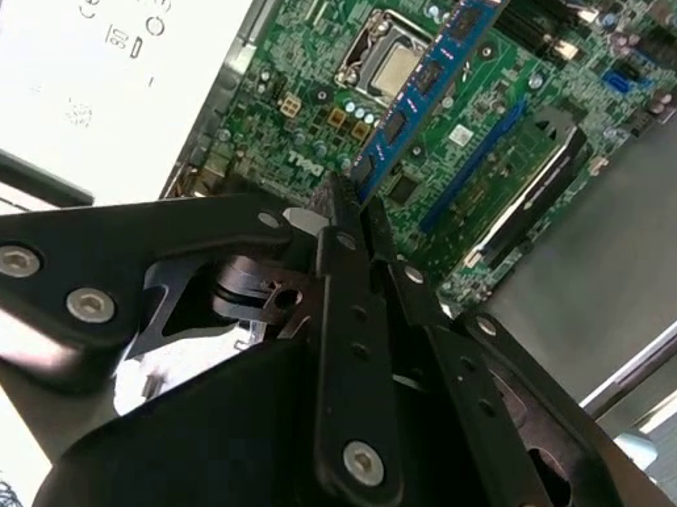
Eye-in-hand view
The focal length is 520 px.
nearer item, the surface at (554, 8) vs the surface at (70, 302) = surface at (70, 302)
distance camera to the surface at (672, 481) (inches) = 77.9
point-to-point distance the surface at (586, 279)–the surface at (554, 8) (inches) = 6.6
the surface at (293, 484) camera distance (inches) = 2.6
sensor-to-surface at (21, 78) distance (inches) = 7.3
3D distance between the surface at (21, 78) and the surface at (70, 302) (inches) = 6.1
